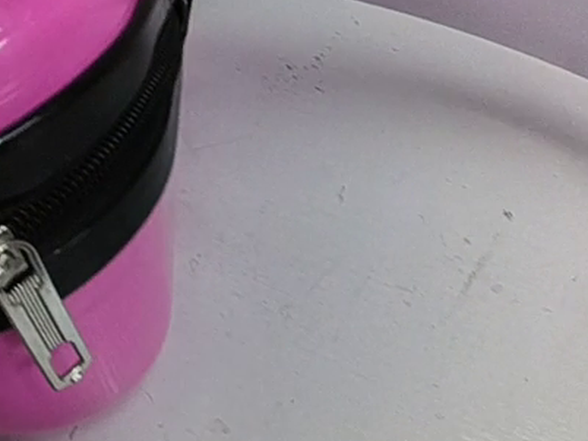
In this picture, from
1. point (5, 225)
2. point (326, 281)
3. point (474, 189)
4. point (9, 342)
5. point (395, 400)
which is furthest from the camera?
point (474, 189)

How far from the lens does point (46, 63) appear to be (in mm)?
69

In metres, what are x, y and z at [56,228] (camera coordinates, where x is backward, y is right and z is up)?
(-0.079, -0.040, -0.001)

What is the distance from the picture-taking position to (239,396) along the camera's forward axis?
180 mm

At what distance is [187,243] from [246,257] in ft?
0.094

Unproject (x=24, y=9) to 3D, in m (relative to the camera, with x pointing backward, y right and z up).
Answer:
(-0.064, -0.041, 0.033)

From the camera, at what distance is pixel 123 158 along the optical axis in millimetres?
90

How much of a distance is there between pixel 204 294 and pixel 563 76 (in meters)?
0.362

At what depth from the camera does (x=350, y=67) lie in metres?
0.351

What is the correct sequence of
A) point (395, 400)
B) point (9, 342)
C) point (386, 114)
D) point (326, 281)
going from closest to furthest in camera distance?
point (9, 342) < point (395, 400) < point (326, 281) < point (386, 114)

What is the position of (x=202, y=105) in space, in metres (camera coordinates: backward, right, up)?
(-0.305, -0.057, 0.072)

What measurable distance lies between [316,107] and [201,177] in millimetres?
96

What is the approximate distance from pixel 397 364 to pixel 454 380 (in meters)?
0.025

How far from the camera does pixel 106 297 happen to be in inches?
4.41

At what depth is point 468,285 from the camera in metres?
0.224

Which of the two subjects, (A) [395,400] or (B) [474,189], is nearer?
(A) [395,400]

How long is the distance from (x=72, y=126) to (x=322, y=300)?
0.154m

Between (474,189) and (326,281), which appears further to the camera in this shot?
(474,189)

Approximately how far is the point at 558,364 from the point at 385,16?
1.092ft

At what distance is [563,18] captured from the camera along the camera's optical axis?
0.396 metres

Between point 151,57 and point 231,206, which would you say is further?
point 231,206

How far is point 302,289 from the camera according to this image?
21.6 centimetres

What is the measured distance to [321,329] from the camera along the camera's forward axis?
0.668 ft
